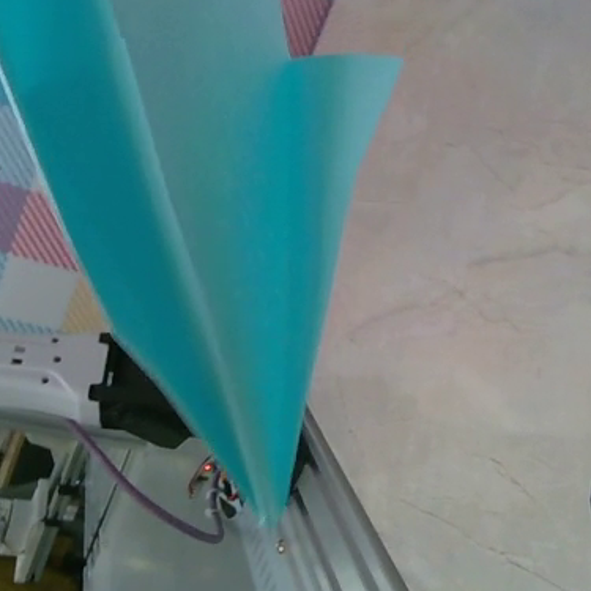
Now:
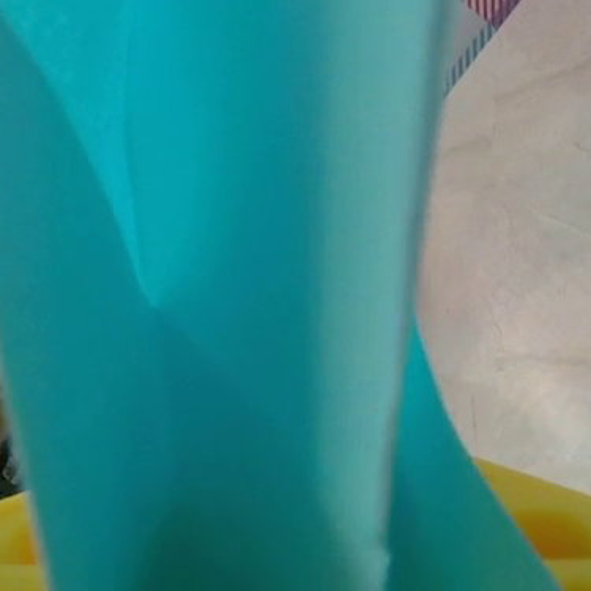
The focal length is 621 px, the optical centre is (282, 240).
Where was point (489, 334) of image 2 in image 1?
[339, 316]
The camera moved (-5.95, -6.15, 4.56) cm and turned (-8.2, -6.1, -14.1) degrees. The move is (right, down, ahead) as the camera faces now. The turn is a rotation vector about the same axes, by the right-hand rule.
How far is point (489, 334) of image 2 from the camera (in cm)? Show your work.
Same point in image 1: (339, 316)
Lens distortion: small
Corrected for the turn = (339, 316) rotated by (8.2, 6.1, 14.1) degrees = (396, 248)
Parallax in x = 396 − 489 = -93 px
Pixels from centre = 396 − 282 = 114 px
Depth = (focal length × move right − pixels from centre × move ahead) ÷ parallax = (621 × (-5.95) − 114 × 4.56) ÷ (-93) = (-3694.95 − 519.84) ÷ (-93) = -4214.79 ÷ (-93) = 45.3 cm
